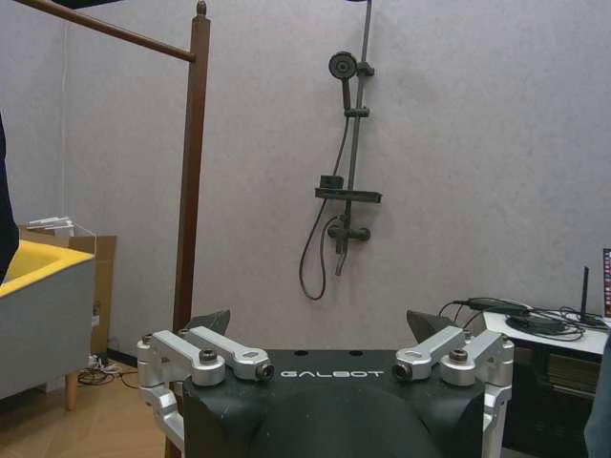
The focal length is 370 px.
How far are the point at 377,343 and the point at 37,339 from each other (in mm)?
1418

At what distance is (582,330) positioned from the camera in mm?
1058

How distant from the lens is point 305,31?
69.92 inches

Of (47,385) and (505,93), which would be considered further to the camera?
(47,385)

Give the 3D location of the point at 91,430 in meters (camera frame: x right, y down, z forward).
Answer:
(-0.916, 0.869, 1.619)

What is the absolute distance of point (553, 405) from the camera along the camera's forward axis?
120.3 centimetres

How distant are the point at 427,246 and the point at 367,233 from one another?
258 millimetres

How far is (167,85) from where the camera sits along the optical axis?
2.107 m

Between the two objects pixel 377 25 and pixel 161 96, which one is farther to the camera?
pixel 161 96

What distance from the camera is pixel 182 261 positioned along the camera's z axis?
39.51 inches

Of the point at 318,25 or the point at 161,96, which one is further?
the point at 161,96

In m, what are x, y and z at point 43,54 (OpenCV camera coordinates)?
(-1.590, -1.092, 2.291)

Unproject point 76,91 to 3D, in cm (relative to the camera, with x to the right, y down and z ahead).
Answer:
(-145.0, -91.0, 240.1)

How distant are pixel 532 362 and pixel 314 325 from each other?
91.6cm

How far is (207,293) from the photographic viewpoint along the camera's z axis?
79.39 inches

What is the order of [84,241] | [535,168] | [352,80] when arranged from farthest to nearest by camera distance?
[84,241], [352,80], [535,168]

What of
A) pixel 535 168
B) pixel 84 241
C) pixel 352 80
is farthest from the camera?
pixel 84 241

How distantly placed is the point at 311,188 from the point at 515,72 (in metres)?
0.943

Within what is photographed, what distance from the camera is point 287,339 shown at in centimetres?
183.5

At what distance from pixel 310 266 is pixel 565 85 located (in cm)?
124.0

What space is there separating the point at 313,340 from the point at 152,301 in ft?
3.316

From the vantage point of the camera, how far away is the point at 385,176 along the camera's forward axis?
164.1cm

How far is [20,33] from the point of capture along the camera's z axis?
7.126ft
